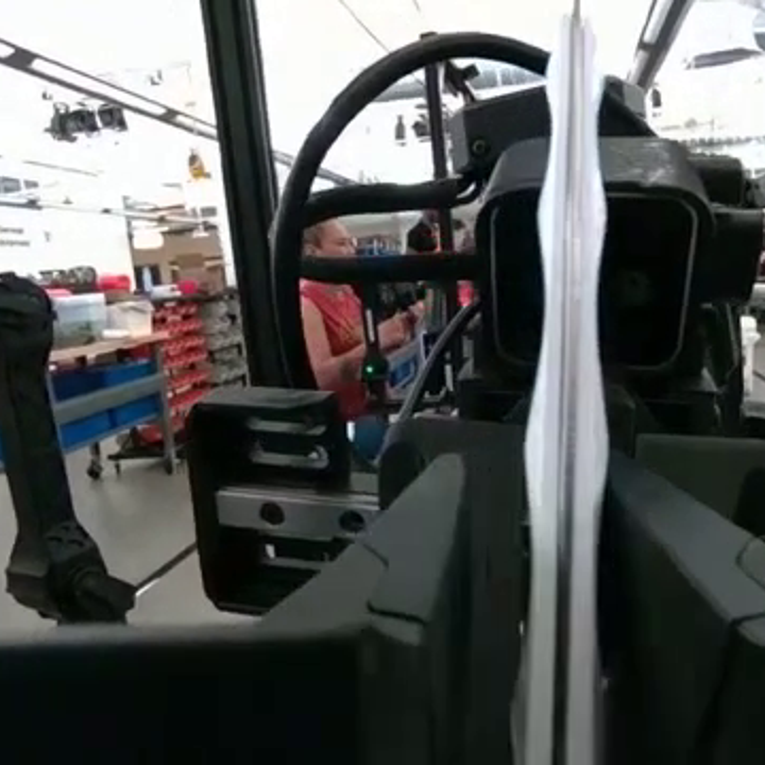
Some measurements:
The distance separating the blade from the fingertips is 1 in.
